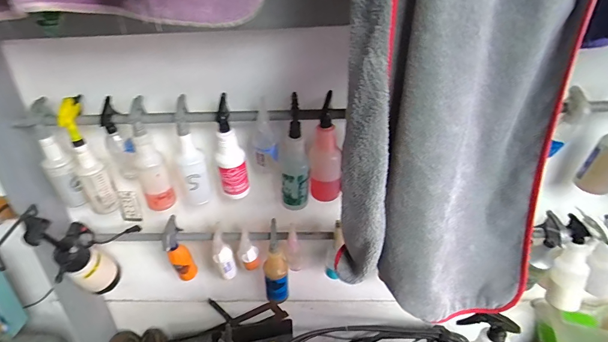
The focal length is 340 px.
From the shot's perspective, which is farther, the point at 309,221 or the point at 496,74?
the point at 309,221

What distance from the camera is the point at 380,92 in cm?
45.0

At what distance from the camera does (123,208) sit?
1.080m

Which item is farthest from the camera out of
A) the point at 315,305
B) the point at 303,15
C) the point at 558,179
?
the point at 315,305

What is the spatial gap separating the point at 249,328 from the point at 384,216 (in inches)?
40.32

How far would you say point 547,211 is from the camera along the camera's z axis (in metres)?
1.053

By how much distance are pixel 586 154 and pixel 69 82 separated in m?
1.450

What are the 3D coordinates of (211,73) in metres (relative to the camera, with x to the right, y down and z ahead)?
(-0.284, -0.293, 1.000)

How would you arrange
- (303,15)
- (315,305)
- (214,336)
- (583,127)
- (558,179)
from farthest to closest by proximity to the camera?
1. (315,305)
2. (214,336)
3. (558,179)
4. (583,127)
5. (303,15)

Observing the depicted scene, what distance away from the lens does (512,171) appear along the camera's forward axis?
547 millimetres

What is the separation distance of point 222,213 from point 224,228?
6.7cm

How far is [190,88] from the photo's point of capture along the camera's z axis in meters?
1.029

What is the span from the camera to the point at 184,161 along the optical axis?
2.870ft

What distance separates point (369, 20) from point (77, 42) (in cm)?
86.4

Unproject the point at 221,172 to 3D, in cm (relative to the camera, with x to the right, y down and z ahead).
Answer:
(-23.2, 0.4, 91.6)

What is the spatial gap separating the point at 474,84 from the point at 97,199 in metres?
0.953

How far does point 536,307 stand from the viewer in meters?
1.326

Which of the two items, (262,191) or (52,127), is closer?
(52,127)

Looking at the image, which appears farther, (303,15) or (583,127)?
(583,127)

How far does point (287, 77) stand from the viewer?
927 millimetres

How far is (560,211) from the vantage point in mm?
1076

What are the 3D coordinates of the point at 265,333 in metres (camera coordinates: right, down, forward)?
(-0.160, 0.647, 1.323)

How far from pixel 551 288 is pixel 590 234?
0.816ft
